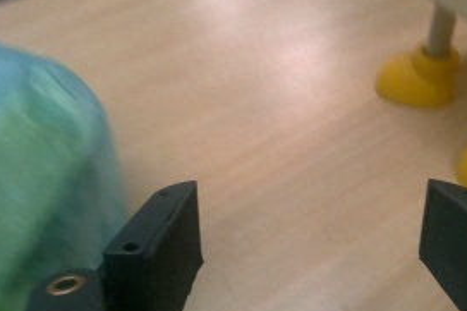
> Looking at the picture, what's the actual width of the yellow feet near <416, 81> in m?
0.044
> Depth estimate for the yellow feet near <416, 81>, please. I need it in m.
0.219
